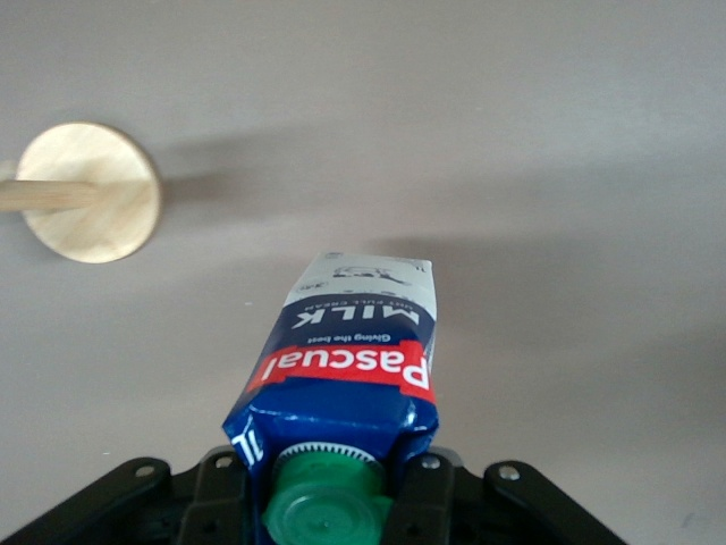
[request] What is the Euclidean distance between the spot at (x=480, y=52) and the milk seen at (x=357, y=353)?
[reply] Roughly 338 millimeters.
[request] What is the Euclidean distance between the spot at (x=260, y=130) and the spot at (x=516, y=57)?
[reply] Roughly 233 millimeters.
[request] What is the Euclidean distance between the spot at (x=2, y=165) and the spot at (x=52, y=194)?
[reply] Roughly 110 millimeters.
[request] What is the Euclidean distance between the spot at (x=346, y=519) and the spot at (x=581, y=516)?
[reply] Roughly 55 millimeters.
